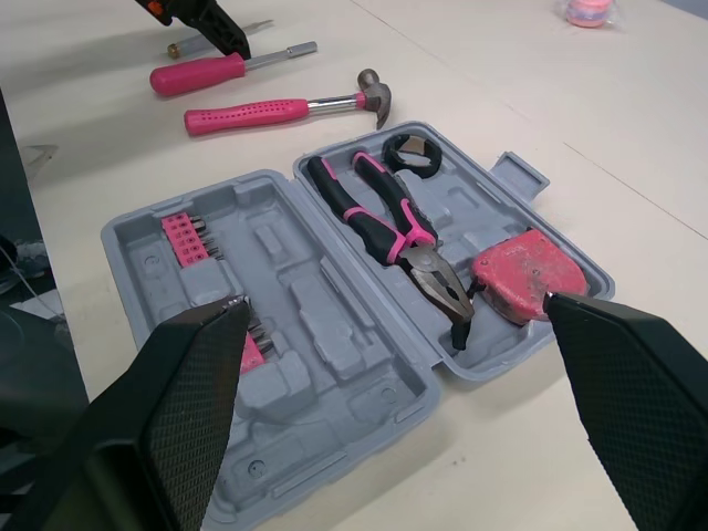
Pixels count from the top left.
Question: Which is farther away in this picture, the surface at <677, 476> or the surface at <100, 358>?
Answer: The surface at <100, 358>

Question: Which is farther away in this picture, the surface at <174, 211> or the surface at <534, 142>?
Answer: The surface at <534, 142>

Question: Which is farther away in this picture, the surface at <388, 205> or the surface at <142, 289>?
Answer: The surface at <388, 205>

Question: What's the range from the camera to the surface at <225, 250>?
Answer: Around 0.273 m

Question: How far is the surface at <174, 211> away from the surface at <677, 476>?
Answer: Around 0.282 m

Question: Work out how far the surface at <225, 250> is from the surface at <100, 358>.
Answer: Around 0.091 m

